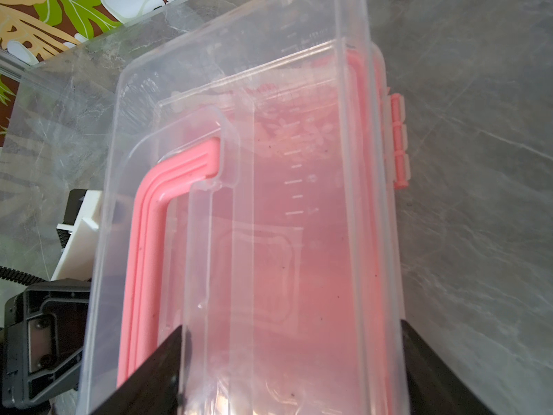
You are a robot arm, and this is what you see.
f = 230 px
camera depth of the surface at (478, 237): 6.1 in
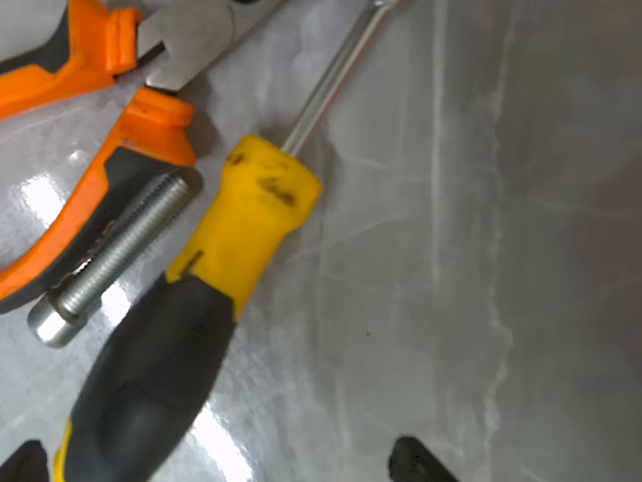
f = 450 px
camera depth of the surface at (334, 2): 5.0 in
